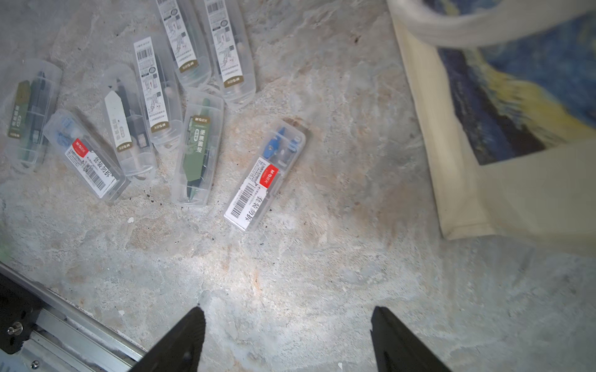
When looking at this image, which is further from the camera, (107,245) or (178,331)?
(107,245)

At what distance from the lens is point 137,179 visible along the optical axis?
274mm

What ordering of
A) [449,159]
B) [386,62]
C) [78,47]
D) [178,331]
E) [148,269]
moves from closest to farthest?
[178,331]
[449,159]
[386,62]
[148,269]
[78,47]

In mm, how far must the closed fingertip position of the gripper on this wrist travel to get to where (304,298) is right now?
159

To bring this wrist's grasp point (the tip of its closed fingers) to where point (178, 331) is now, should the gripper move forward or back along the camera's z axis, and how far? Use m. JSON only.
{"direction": "back", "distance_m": 0.018}

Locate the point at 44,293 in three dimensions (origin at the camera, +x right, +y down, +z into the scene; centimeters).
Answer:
(-32.5, 11.9, 27.6)

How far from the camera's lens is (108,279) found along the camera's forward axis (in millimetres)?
271

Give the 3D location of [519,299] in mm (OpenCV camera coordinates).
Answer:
(241, 99, 216)

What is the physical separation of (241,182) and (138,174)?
0.140 metres

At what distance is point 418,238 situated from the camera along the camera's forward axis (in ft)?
0.754

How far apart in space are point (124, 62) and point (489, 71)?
1.303ft

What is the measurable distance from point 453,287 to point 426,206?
0.085 metres

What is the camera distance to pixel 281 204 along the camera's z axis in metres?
0.251

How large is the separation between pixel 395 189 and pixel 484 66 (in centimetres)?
12.7

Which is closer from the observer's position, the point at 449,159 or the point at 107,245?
the point at 449,159

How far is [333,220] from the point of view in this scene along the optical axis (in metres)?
0.242

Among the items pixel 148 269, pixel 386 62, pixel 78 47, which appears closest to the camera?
pixel 386 62

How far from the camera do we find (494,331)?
0.217 metres

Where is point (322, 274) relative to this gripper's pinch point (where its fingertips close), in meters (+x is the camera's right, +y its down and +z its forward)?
(0.039, 0.033, 0.146)

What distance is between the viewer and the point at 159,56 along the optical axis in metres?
0.263

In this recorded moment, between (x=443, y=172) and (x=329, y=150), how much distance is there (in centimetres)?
12.3

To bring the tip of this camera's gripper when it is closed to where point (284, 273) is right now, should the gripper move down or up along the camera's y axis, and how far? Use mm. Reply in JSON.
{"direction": "down", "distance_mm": 34}

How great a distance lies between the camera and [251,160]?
0.259m

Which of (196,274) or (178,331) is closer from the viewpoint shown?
(178,331)

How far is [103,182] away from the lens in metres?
0.270

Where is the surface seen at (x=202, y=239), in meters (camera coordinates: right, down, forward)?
(-0.108, 0.049, 0.260)

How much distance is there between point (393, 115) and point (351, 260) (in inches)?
6.35
